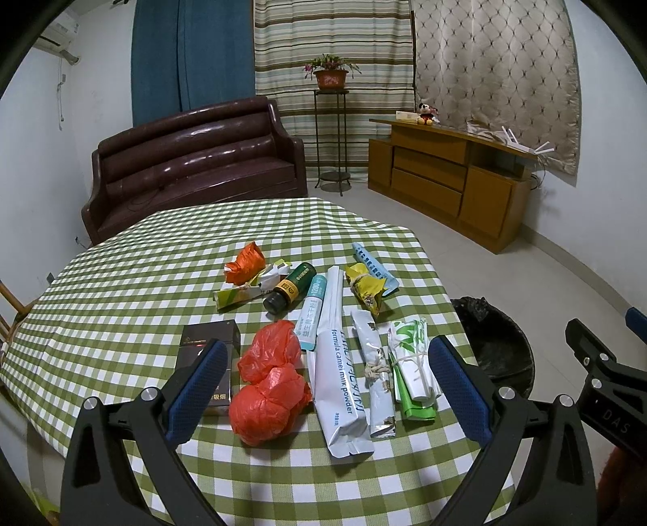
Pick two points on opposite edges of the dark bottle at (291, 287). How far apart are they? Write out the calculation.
True size ~ 7.1 cm
Edges: (266, 310), (314, 267)
Size in the image = sqrt((314 - 266)**2 + (310 - 267)**2) = 64 px
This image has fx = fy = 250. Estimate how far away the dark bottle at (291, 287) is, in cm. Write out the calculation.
Depth = focal length * true size / size in the image = 250 * 7.1 / 64 = 27.7 cm
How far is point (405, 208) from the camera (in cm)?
186.5
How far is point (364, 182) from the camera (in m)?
2.341
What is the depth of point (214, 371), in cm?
9.2
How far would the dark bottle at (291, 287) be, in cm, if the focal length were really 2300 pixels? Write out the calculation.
Depth = focal length * true size / size in the image = 2300 * 7.1 / 64 = 255.2 cm
